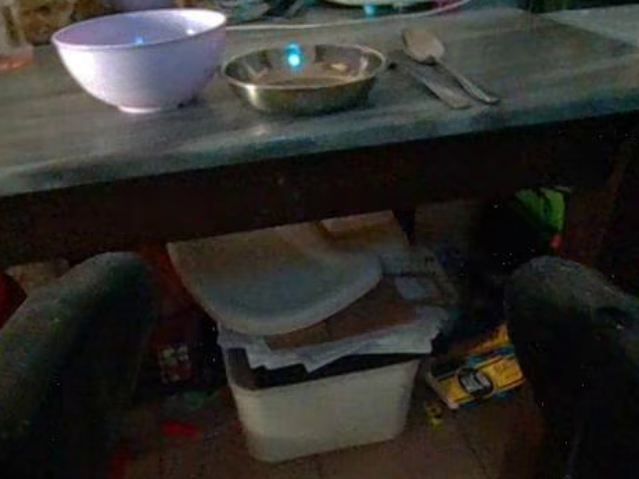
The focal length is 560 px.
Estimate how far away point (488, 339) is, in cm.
99.4
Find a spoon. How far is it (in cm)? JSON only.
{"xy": [424, 46], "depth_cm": 57.5}
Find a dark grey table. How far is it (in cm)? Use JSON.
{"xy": [17, 155], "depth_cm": 42.9}
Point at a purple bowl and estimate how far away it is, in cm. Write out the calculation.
Location: (139, 53)
Edges: (64, 67), (222, 56)
Apparent size = sqrt((222 - 64)**2 + (67 - 56)**2) = 158 px
Real size ~ 12.8 cm
Distance = focal length * real size / apparent size = 560 * 12.8 / 158 = 45.4 cm
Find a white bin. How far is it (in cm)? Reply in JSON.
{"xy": [320, 391], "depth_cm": 92.4}
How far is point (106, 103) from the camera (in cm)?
52.0
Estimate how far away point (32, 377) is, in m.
0.063
